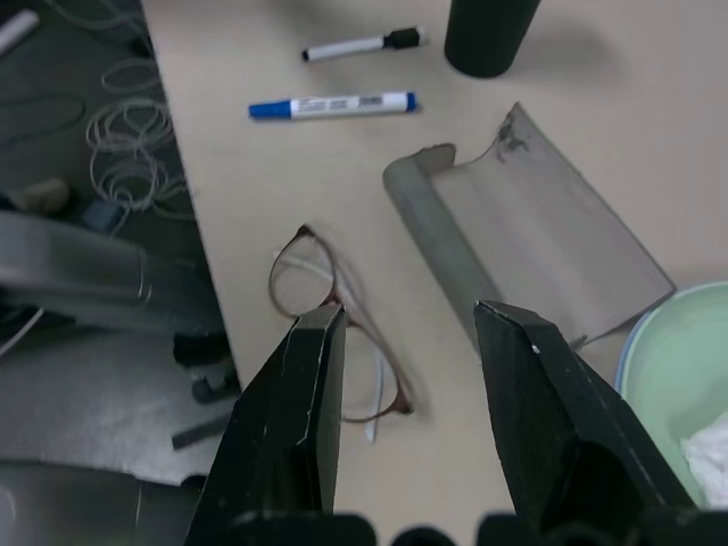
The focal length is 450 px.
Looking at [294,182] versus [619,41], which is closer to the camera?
[294,182]

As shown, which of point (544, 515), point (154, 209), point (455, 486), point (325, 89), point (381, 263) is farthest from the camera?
point (154, 209)

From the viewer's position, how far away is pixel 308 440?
6.1 cm

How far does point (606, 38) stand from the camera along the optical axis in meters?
0.386

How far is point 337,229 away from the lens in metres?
0.286

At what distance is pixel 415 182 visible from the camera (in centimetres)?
28.3

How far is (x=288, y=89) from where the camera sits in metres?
0.337

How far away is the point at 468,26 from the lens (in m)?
0.317

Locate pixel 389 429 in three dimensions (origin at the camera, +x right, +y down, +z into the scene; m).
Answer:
(0.016, 0.080, 0.232)

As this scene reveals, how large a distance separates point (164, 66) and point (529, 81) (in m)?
0.288

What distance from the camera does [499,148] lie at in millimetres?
305

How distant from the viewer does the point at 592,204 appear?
265 millimetres

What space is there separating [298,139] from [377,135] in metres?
0.057

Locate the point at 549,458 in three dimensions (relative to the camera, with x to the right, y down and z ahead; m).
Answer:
(0.028, 0.027, 0.066)

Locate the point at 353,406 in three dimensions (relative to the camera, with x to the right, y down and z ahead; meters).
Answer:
(-0.003, 0.070, 0.236)

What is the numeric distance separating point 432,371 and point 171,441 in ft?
2.395

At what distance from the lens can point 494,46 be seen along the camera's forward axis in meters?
0.321

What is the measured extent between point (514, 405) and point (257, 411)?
0.145ft

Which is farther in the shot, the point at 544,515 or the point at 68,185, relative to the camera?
the point at 68,185

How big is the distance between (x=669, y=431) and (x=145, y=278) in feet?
1.591

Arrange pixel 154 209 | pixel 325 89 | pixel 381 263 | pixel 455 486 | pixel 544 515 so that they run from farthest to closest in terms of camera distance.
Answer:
pixel 154 209 > pixel 325 89 > pixel 381 263 > pixel 455 486 > pixel 544 515

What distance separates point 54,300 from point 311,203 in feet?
0.961
